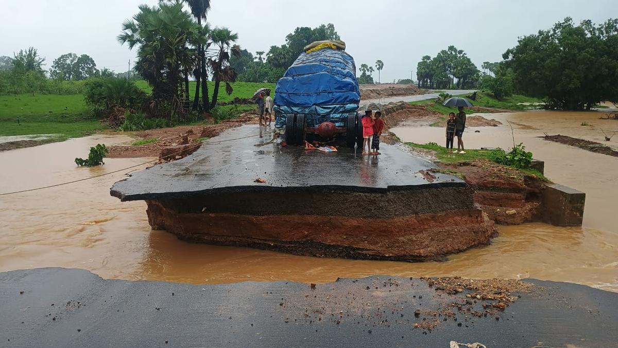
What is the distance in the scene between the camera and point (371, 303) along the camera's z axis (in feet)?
14.0

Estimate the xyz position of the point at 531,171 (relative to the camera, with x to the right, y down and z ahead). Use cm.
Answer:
(451, -5, 824)

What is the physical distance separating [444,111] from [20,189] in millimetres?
31173

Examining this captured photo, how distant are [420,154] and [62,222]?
8203mm

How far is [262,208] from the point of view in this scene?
6.11m

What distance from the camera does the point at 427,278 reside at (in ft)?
15.8

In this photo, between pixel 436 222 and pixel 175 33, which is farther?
pixel 175 33

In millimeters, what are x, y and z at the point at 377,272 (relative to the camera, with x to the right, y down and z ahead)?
(906, 1313, 5402)

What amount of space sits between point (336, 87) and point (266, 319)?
7.18 meters

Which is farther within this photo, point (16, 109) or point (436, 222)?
point (16, 109)

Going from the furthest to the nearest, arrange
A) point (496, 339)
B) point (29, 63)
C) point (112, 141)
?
point (29, 63)
point (112, 141)
point (496, 339)

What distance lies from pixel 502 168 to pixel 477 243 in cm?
250

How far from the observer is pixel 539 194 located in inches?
305

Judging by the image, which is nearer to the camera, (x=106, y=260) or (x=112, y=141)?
(x=106, y=260)

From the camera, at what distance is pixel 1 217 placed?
8227mm

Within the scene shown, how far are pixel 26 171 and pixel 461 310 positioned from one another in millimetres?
13987

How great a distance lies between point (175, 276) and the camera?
536 cm

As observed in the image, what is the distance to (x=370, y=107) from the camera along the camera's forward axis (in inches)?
359

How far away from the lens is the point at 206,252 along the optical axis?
241 inches

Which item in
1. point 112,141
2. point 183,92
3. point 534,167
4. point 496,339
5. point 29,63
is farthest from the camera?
point 29,63

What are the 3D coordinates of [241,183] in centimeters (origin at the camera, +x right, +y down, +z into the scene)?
(-99, 14, 594)

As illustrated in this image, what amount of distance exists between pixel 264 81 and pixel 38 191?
48.5 metres

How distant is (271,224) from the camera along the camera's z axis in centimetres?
609
